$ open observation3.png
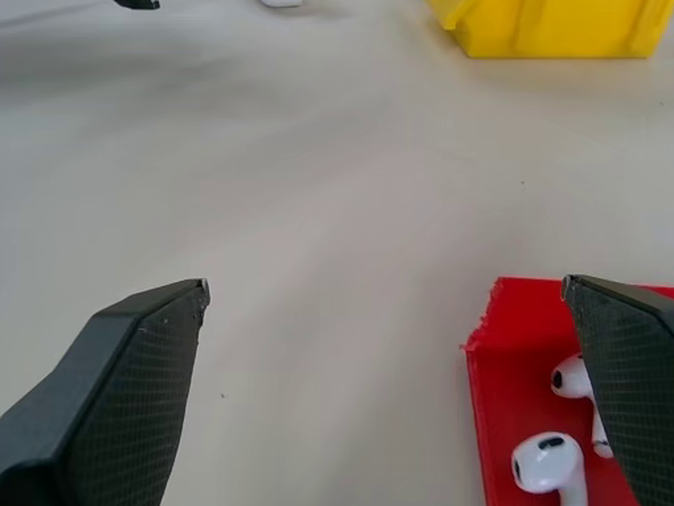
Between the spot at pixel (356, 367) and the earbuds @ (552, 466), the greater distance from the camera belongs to the spot at pixel (356, 367).
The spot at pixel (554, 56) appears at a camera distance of 0.364 m.
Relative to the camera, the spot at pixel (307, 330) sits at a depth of 0.184 m.
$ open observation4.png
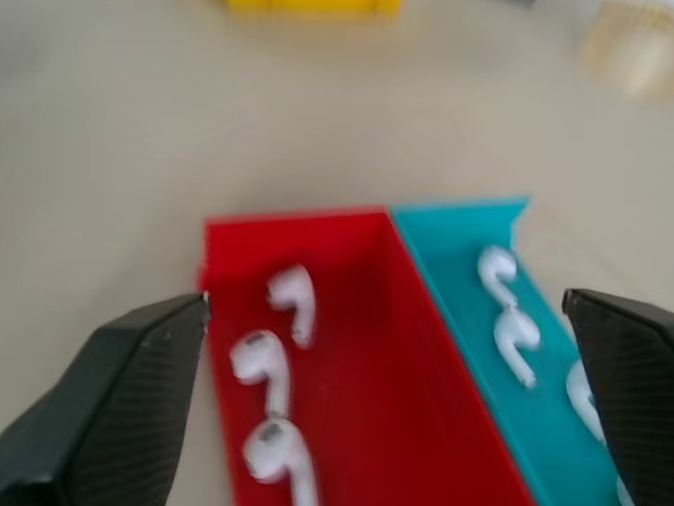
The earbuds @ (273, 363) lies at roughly 0.184 m from the camera.
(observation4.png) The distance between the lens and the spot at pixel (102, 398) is 0.064 m.
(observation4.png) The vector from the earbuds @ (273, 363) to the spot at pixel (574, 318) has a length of 0.111 m.
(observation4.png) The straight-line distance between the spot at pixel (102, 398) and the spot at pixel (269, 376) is 0.124 m.
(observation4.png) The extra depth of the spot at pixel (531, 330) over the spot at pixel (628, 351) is 0.132 m.
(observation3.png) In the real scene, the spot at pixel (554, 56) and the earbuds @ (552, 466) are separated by 0.317 m, point to point.
